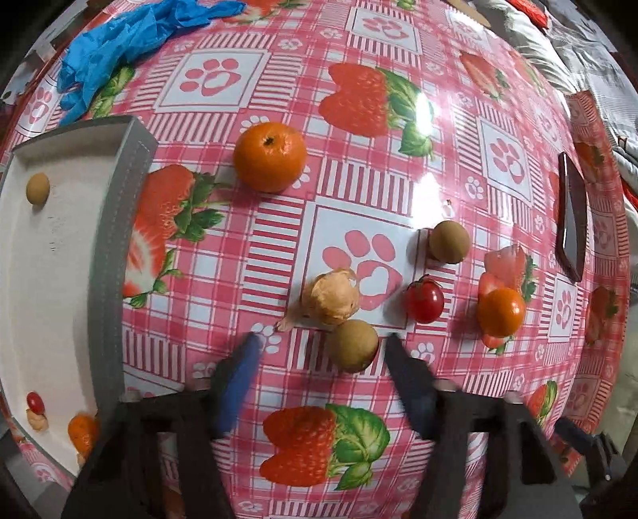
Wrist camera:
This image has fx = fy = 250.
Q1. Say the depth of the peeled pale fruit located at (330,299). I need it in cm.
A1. Approx. 11.2 centimetres.

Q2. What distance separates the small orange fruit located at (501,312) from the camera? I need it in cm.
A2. Approx. 12.3 centimetres.

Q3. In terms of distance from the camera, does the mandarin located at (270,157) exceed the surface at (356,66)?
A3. No.

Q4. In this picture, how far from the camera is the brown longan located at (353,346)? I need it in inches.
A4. Approx. 4.4 inches.

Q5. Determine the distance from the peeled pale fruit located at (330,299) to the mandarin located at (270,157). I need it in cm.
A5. Approx. 7.1 centimetres.

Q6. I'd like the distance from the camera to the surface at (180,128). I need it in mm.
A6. Approx. 123 millimetres.

